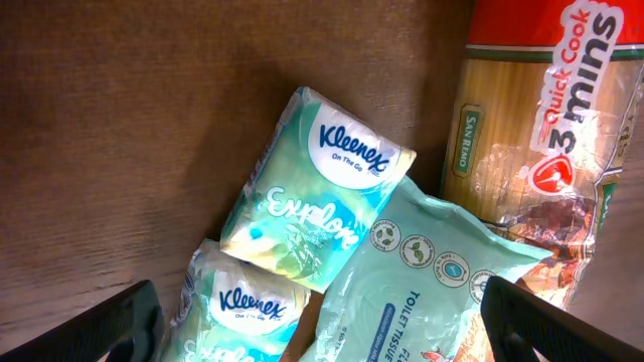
Looking down the gripper's axis, the fingertips are behind the pale green pack located at (408, 287) by 4 centimetres.
To bring the tool in line with the pale green pack located at (408, 287), nudge it right.
